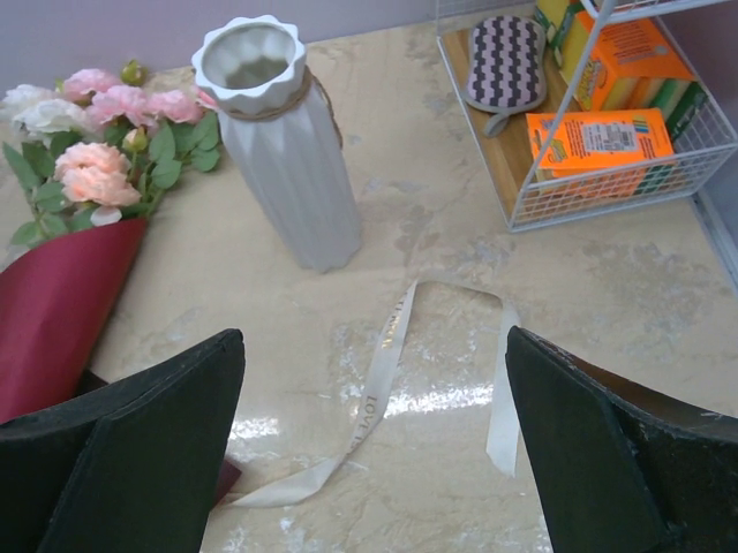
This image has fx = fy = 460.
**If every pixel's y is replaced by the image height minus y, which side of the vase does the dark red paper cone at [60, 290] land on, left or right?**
left

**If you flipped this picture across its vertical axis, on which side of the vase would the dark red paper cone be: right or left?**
right

